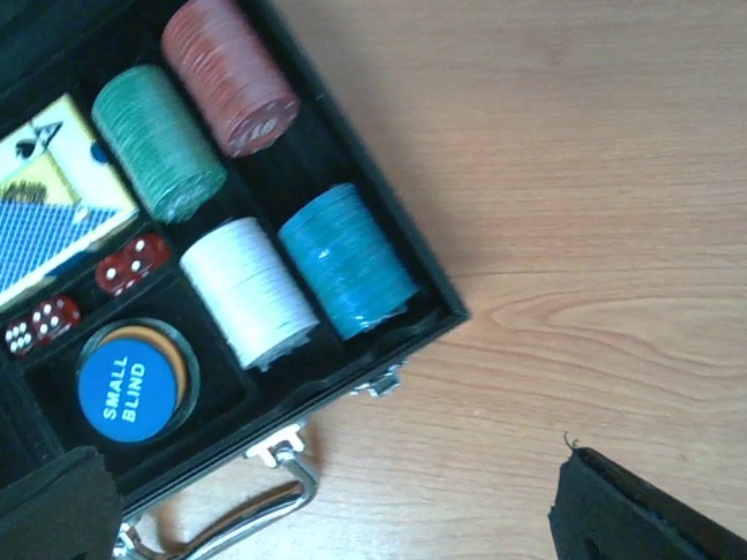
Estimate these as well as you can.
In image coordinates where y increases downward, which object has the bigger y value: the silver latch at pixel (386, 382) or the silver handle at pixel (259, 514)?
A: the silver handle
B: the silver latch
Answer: A
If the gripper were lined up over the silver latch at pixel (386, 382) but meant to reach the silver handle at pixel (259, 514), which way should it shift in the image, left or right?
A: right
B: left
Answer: B
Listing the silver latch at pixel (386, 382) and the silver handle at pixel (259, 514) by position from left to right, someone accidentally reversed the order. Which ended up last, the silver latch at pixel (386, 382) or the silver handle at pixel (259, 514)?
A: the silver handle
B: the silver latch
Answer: A
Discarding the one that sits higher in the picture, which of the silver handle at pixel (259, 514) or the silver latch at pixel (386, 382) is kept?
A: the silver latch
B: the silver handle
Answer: B
